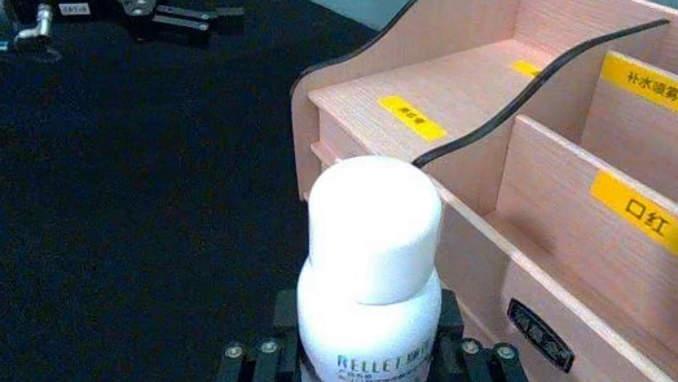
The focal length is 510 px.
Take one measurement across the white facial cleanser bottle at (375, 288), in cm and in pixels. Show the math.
True size ≈ 3.8 cm
Opposite edges: (298, 288), (439, 288)
Apparent size = 439 - 298 = 141 px
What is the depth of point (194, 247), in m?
0.321
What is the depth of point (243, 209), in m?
0.352
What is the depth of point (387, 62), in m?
0.334
